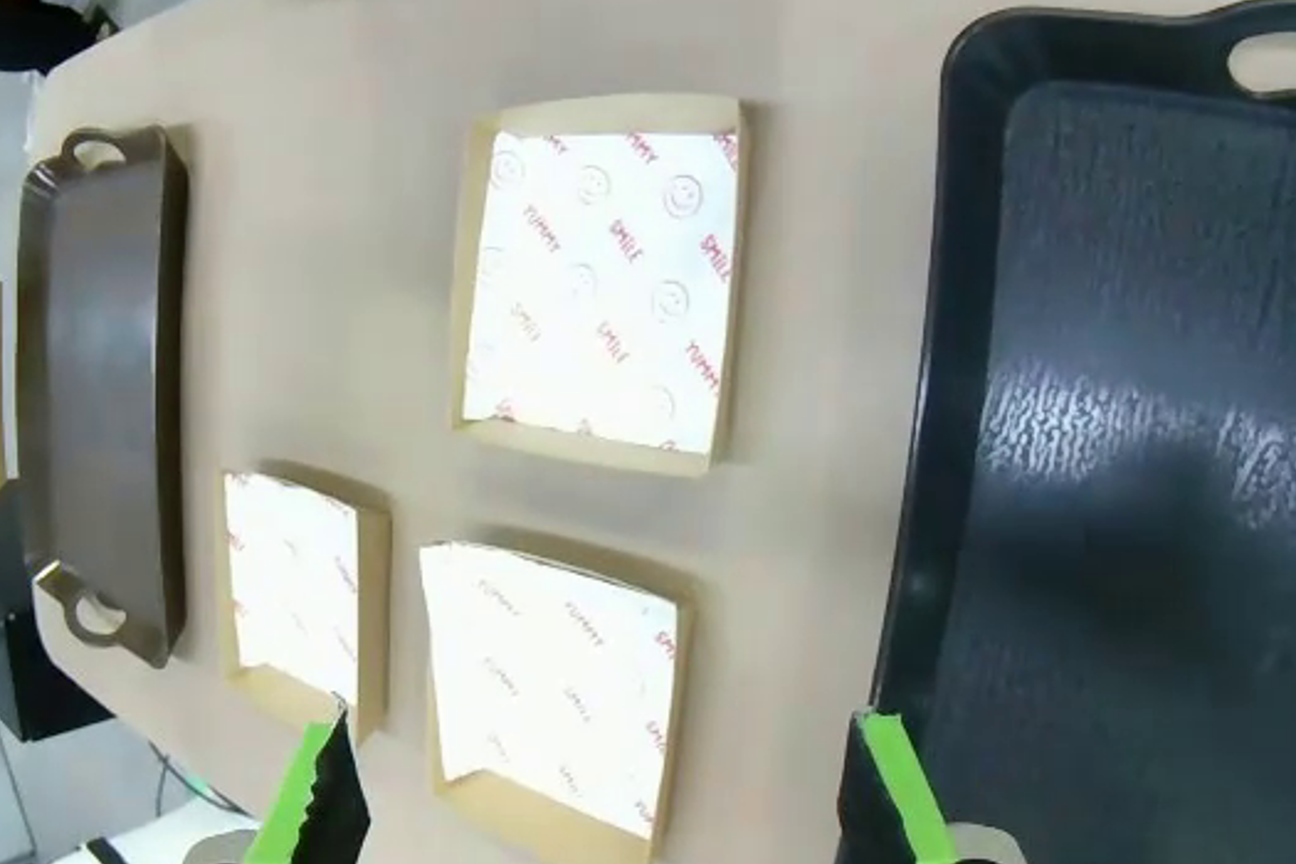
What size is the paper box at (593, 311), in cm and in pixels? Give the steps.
Physical size ≈ 16.0 cm
Opposite edges: (581, 461), (611, 97)
Apparent size = √((611 - 581)² + (461 - 97)²) = 365 px
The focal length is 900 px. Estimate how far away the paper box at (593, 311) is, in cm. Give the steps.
Depth = focal length · physical size / apparent size = 900 · 16.0 / 365 = 39.5 cm
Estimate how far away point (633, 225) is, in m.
0.366
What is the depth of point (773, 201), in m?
0.330
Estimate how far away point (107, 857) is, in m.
0.724
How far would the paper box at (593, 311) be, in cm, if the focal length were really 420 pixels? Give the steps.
Depth = focal length · physical size / apparent size = 420 · 16.0 / 365 = 18.4 cm
